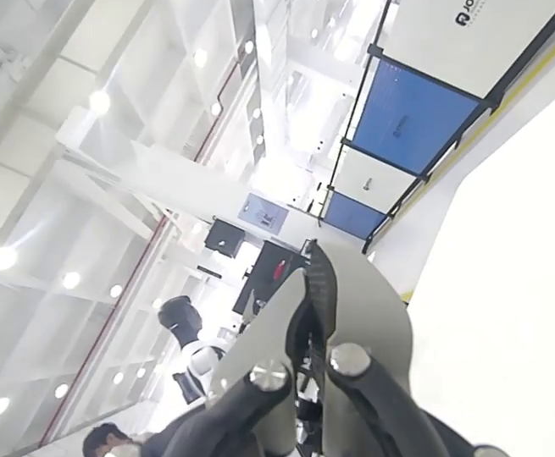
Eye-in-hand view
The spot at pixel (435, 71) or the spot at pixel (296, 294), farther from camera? the spot at pixel (435, 71)
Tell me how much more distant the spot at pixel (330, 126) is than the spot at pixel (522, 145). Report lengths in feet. ~18.3 ft
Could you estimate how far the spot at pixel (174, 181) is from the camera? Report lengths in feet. ~14.1 ft
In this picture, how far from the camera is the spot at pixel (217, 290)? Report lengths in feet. ~17.6 ft
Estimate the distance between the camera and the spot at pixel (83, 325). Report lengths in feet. ~17.1 ft
